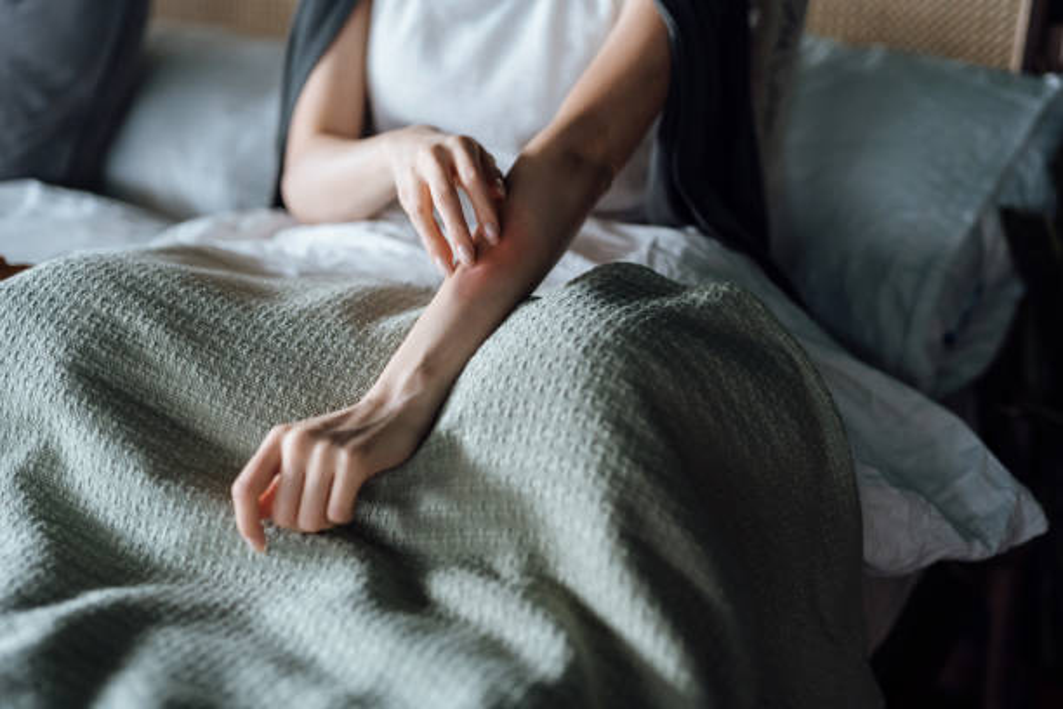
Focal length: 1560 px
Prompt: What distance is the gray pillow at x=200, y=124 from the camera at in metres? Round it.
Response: It's about 1.9 m away.

